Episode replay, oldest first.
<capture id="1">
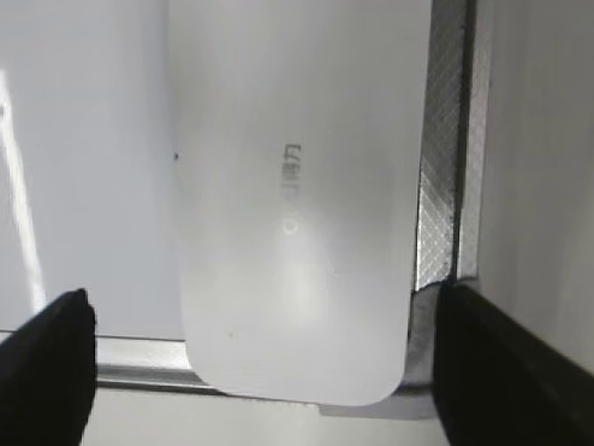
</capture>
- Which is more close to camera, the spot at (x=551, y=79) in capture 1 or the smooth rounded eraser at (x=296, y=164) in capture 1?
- Pretty sure it's the smooth rounded eraser at (x=296, y=164) in capture 1.
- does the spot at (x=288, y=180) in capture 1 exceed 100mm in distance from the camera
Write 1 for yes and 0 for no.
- 1
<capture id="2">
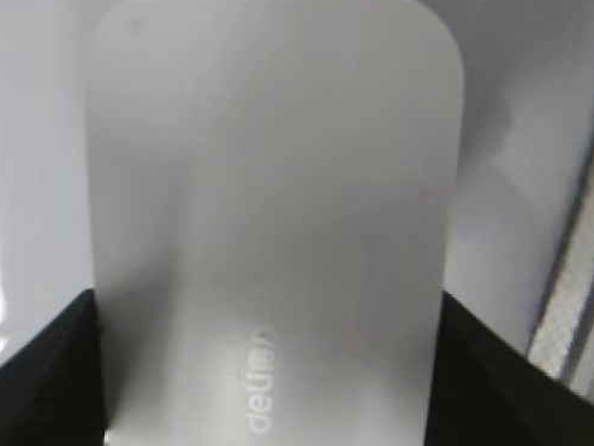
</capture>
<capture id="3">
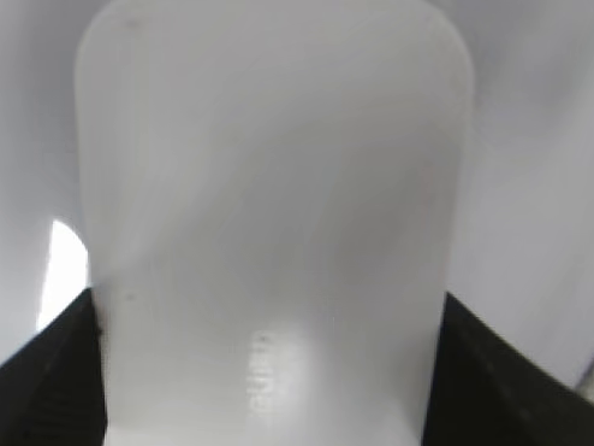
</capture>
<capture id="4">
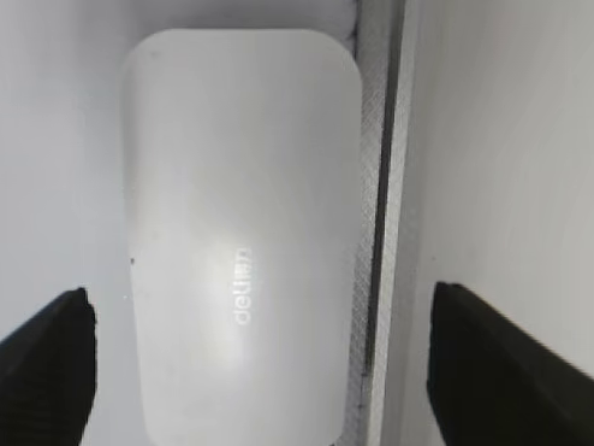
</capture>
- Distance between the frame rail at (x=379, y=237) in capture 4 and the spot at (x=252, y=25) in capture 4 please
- Looks like 79mm.
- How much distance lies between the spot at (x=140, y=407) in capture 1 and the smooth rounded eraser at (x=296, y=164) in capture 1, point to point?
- approx 129mm
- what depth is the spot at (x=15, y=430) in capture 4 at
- About 83mm from the camera.
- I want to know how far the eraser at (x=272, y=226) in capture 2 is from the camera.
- Looks like 99mm.
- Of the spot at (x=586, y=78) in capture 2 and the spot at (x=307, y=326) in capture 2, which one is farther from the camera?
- The spot at (x=586, y=78) in capture 2, by depth.
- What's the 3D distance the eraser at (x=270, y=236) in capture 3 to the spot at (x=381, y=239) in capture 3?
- That's roughly 20mm.
